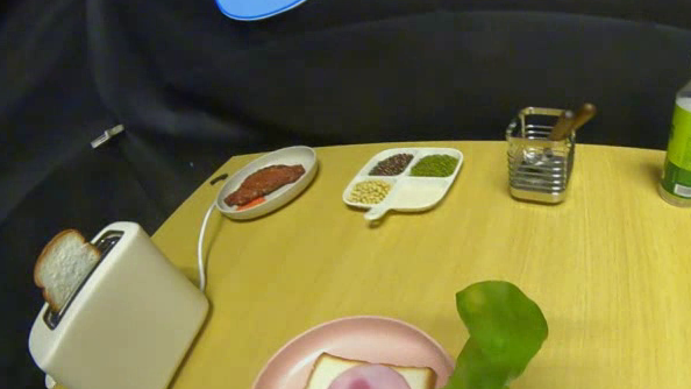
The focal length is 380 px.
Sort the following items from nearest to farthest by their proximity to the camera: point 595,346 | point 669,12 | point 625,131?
point 595,346, point 669,12, point 625,131

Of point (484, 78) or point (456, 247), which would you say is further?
point (484, 78)

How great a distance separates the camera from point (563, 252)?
35.7 cm

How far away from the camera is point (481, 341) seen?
0.495ft

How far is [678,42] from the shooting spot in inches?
15.71

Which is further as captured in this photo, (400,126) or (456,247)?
(400,126)

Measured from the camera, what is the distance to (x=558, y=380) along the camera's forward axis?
0.781ft

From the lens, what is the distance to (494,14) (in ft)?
1.736

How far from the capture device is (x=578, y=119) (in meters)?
0.315

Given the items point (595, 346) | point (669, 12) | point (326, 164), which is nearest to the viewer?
point (595, 346)

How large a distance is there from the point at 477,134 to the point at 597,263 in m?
0.416

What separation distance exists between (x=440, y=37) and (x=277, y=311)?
542 mm

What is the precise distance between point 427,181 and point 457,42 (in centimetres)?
29.0

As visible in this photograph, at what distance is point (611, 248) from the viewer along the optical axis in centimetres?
33.6

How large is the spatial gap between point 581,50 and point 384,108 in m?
0.382

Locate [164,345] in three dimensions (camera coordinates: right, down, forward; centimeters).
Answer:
(-23.1, 17.8, 38.4)

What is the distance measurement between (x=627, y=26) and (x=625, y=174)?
29.1 cm

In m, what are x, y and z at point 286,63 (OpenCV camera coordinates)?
(-0.143, -0.313, 0.760)

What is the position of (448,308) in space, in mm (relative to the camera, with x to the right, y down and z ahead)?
(99, 128, 350)

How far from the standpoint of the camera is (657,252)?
0.304 m

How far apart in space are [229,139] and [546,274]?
87.1cm

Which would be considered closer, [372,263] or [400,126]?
[372,263]

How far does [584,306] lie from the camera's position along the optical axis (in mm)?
289
